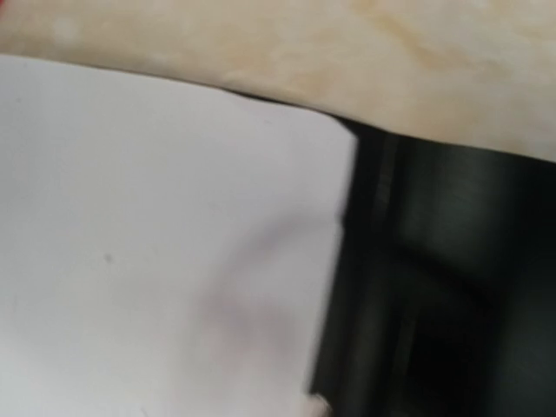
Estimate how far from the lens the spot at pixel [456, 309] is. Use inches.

6.6 inches

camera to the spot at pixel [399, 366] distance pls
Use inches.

6.5 inches

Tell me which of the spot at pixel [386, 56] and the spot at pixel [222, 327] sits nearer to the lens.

The spot at pixel [222, 327]

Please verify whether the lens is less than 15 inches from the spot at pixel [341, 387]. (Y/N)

Y

